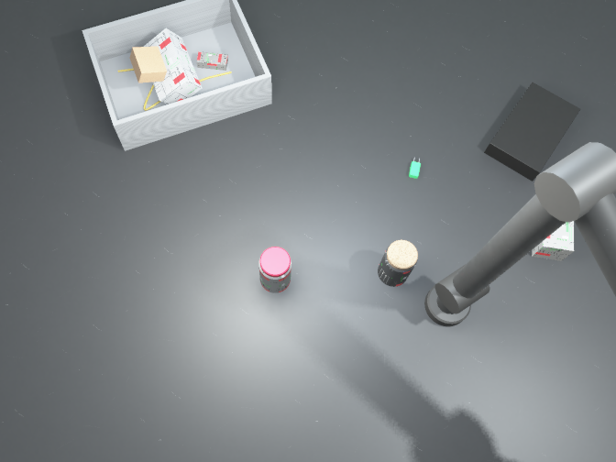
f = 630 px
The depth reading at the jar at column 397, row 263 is one hundred thirty-six centimetres.
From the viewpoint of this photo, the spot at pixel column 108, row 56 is one hundred sixty-seven centimetres away.
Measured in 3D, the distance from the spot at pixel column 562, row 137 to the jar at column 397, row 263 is fifty-nine centimetres.
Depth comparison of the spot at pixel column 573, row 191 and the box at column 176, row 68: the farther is the box at column 176, row 68.
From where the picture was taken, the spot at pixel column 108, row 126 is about one hundred sixty-one centimetres away.
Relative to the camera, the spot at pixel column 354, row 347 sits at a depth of one hundred forty-two centimetres.
